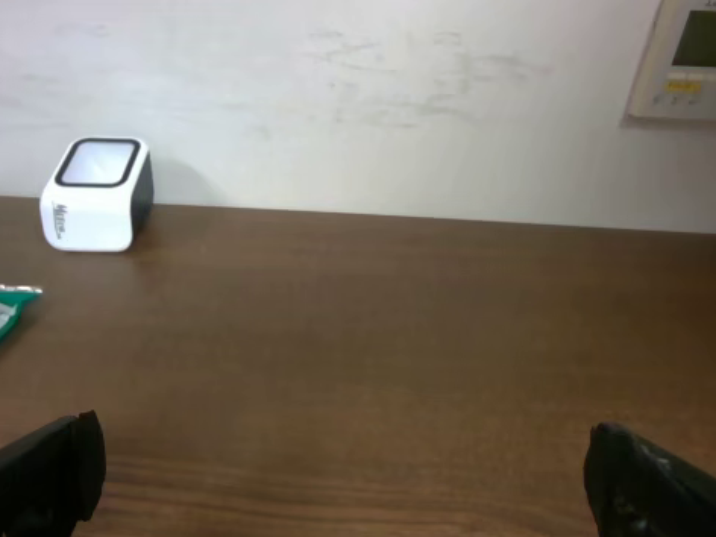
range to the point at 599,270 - 54.2 cm
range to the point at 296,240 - 55.4 cm
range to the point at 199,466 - 28.6 cm
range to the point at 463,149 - 59.1 cm
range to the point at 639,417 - 35.1 cm
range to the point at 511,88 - 55.7 cm
